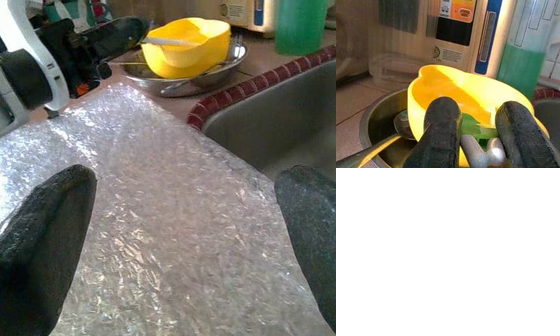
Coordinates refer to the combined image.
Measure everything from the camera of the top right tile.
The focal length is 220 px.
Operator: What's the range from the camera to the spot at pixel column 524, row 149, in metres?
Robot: approximately 0.064 metres
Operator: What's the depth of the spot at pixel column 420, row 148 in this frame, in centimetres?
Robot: approximately 6.6 centimetres
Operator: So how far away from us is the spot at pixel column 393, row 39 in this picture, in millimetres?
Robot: approximately 315 millimetres
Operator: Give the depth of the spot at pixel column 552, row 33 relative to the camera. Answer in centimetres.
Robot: approximately 27.5 centimetres
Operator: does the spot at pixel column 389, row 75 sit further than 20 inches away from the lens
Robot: no
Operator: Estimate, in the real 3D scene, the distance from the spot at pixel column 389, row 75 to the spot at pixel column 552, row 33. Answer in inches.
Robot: approximately 9.0 inches
